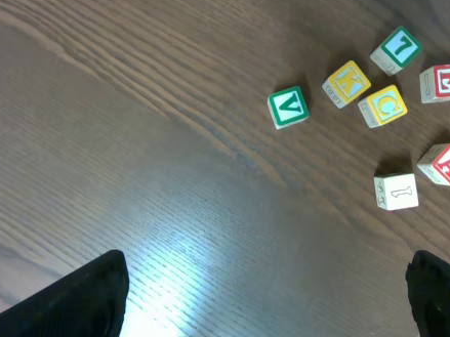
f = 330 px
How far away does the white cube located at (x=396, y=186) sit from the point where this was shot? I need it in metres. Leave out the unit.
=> 0.30
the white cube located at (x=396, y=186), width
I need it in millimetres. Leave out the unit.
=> 36
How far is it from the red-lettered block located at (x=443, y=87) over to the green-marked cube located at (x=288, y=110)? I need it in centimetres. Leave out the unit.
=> 15
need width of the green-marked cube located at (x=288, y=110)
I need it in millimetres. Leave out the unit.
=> 33
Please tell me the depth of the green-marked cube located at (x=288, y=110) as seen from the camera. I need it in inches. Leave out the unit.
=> 12
